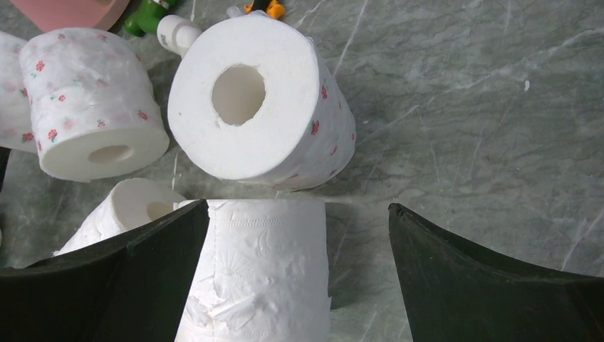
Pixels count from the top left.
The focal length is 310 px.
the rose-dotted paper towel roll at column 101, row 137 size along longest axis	150 mm
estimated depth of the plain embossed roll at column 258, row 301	188 mm
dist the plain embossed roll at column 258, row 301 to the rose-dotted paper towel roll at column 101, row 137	208 mm
